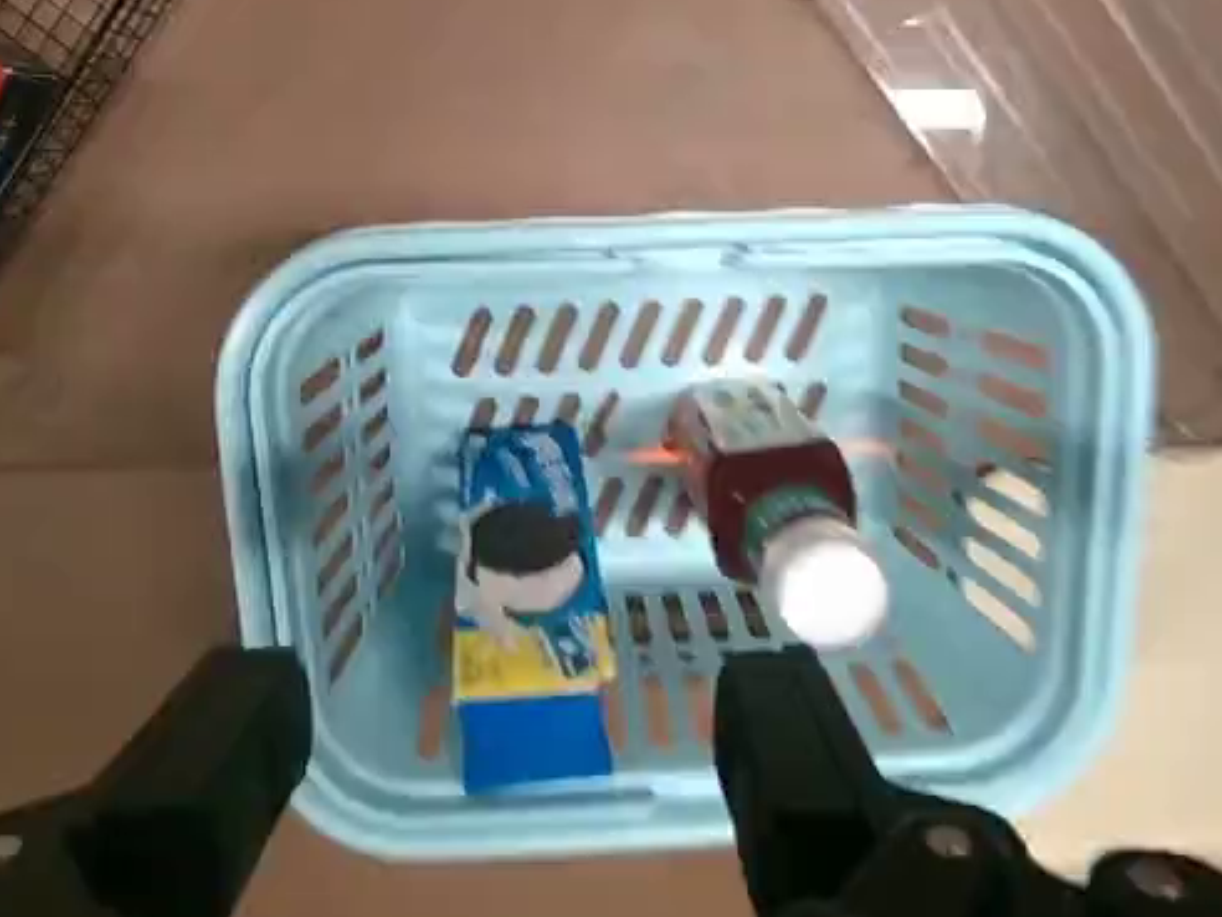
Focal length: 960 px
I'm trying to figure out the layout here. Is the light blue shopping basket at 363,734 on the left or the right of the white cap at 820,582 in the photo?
left
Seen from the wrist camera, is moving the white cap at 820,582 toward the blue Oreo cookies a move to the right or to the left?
left
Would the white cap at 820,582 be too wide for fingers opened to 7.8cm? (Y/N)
N
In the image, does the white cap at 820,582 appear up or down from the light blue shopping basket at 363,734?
up
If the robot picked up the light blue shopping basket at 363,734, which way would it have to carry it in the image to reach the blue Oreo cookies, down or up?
up
